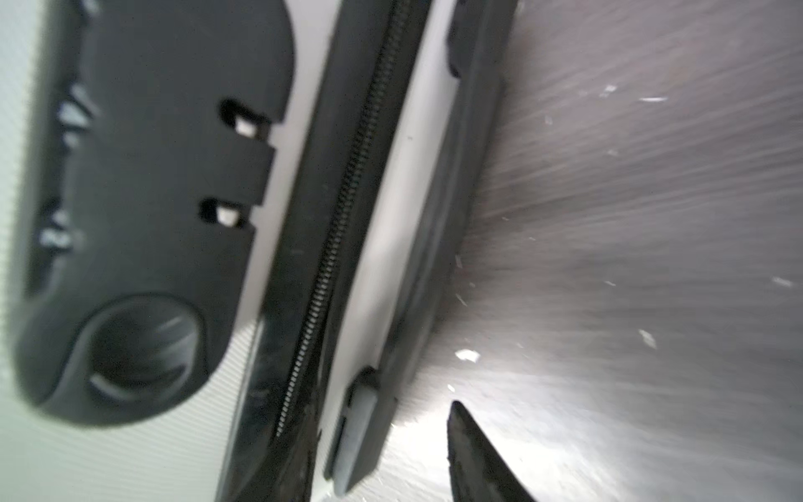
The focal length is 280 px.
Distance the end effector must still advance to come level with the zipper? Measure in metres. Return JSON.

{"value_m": 0.047}

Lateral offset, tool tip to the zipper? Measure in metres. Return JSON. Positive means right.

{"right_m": 0.004}

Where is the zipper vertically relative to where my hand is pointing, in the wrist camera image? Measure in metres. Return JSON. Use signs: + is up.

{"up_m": 0.103}

